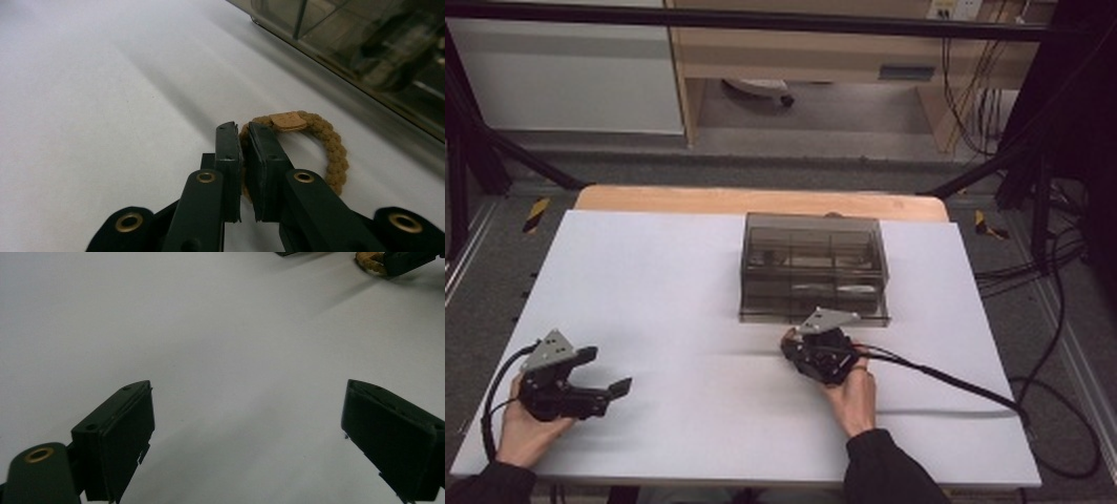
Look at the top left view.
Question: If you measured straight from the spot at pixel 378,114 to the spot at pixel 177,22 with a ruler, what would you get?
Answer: 154 mm

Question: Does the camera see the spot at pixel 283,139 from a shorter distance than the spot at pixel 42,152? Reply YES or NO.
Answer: YES

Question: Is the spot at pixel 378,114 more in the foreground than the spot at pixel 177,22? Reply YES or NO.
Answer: YES

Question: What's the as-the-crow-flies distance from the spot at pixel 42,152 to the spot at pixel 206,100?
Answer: 95 mm

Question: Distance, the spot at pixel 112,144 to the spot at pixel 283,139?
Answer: 91 mm

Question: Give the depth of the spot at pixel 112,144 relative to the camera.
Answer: 126 mm

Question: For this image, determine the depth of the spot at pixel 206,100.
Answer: 139 mm

